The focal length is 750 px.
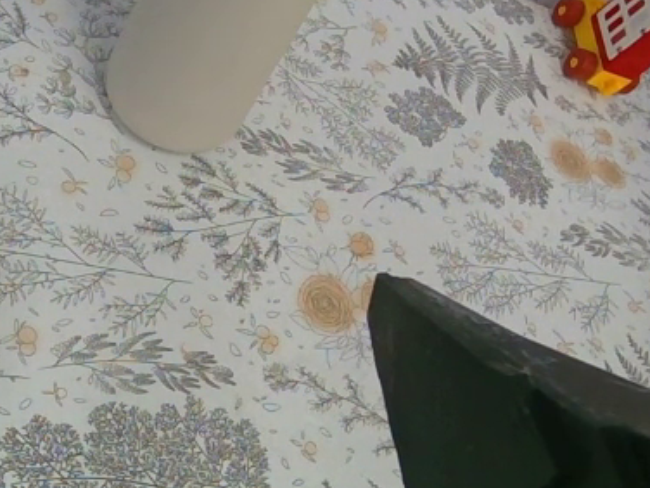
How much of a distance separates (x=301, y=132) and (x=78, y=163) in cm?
16.9

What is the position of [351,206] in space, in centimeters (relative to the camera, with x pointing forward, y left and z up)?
(53.4, -1.6, 2.6)

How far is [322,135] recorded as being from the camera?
0.549 meters

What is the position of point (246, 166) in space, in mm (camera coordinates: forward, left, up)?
(505, 55, 52)

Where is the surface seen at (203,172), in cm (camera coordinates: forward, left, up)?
(48.7, 8.1, 4.7)

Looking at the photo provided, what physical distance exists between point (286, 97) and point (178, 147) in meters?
0.111

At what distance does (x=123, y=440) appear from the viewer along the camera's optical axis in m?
0.392

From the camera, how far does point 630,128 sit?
0.727m

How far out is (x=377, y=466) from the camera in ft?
1.512

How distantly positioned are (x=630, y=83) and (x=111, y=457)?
0.557 metres

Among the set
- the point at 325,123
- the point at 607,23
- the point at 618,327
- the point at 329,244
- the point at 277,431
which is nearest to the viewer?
the point at 277,431

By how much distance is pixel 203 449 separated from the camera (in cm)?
41.2

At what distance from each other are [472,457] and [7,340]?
33.4cm

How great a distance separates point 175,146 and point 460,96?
0.273 meters

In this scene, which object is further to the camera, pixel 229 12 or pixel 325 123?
pixel 325 123

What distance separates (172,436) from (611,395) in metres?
0.344

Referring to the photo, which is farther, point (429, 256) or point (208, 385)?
point (429, 256)

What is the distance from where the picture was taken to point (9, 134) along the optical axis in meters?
0.429

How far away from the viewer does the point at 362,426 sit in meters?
0.467

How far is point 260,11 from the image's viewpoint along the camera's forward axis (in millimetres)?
375

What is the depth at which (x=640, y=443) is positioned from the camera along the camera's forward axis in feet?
0.242

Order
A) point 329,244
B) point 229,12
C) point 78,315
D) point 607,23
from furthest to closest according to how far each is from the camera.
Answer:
point 607,23 → point 329,244 → point 78,315 → point 229,12

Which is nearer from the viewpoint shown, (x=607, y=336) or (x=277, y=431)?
(x=277, y=431)
